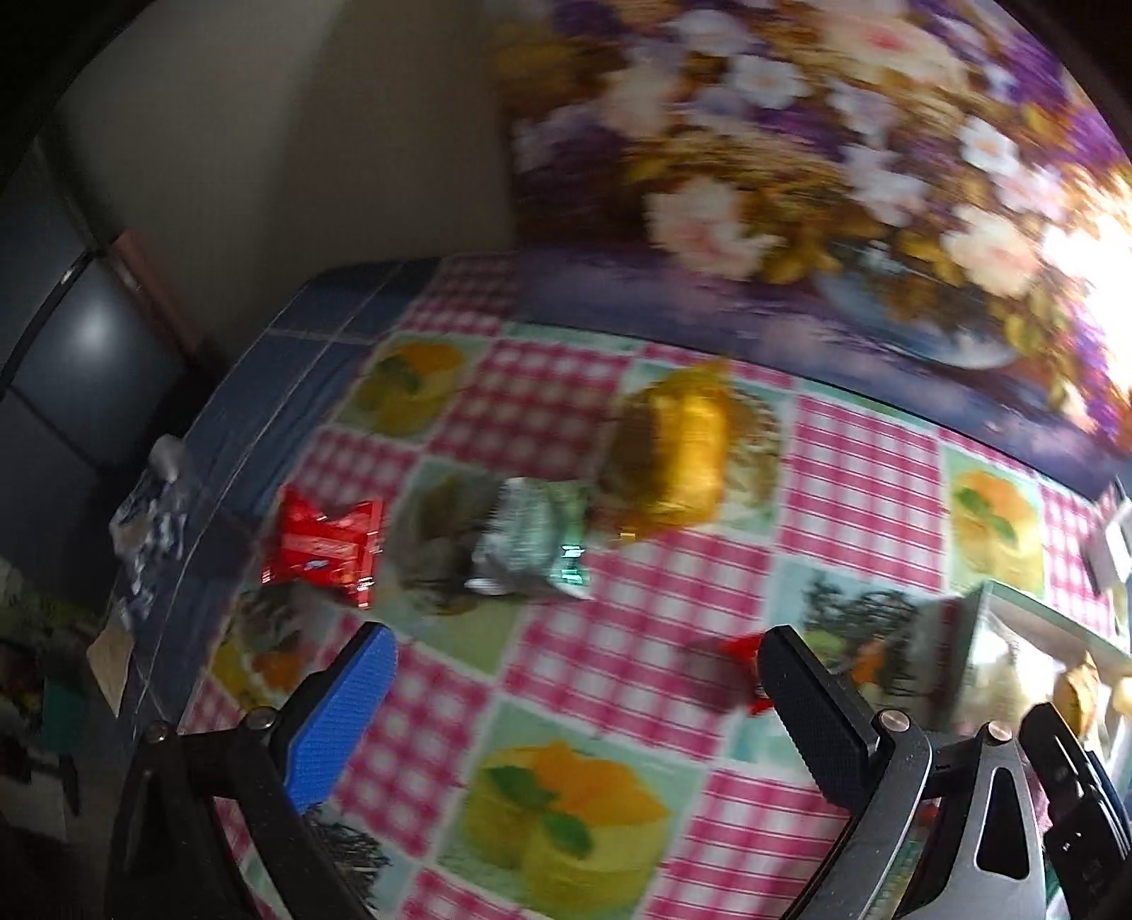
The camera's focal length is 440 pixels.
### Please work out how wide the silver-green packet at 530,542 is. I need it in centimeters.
My estimate is 6 cm.

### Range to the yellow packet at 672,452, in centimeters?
I'd estimate 22 cm.

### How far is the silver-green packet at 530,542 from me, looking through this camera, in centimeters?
Looks like 23 cm.

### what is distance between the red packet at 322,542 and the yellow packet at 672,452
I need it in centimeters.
Close to 22 cm.

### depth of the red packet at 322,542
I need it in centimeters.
Looks like 24 cm.

